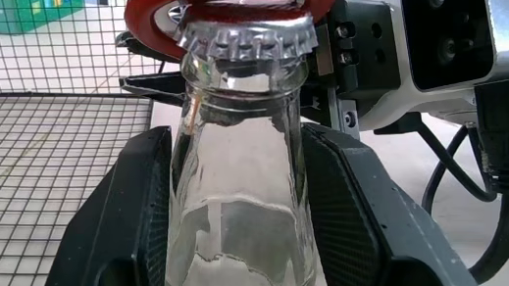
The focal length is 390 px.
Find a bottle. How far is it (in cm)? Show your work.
Position in the image: (225, 194)
Opposite edges: (172, 173), (305, 175)
Span in pixels = √((305 - 172)² + (175 - 173)²) = 133 px
Actual span ≈ 3.4 cm
Depth = focal length × actual span / span in pixels = 390 × 3.4 / 133 = 10.0 cm
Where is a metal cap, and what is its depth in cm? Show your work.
Position in the image: (277, 30)
Opposite edges: (174, 34), (313, 27)
Span in pixels = √((313 - 174)² + (34 - 27)²) = 139 px
Actual span ≈ 3.0 cm
Depth = focal length × actual span / span in pixels = 390 × 3.0 / 139 = 8.4 cm
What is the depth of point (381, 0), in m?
0.15
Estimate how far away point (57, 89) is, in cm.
41.0
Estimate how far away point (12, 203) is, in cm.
25.9
